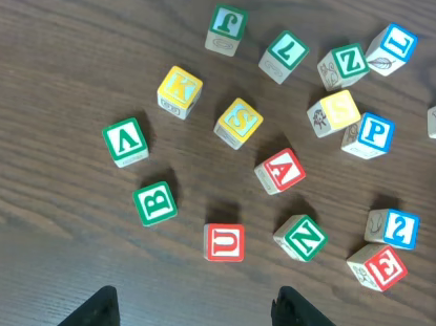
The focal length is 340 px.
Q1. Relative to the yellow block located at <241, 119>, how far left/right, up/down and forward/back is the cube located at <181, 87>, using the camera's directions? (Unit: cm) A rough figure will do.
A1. 5 cm left, 3 cm up, 0 cm back

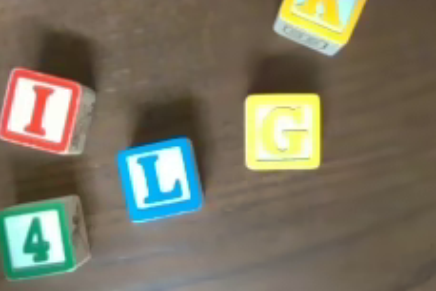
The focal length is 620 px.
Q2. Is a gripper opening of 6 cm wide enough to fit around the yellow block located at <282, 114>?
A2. yes

